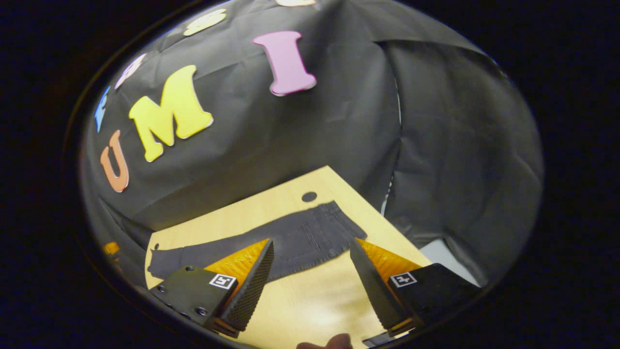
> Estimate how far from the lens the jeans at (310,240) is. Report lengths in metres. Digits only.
0.296
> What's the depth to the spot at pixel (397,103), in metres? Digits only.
0.579
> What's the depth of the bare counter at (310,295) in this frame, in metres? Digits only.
0.201
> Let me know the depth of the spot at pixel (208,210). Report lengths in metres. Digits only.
0.554
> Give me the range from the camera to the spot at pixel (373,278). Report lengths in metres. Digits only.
0.071
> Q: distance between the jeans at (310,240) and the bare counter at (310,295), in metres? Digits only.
0.134
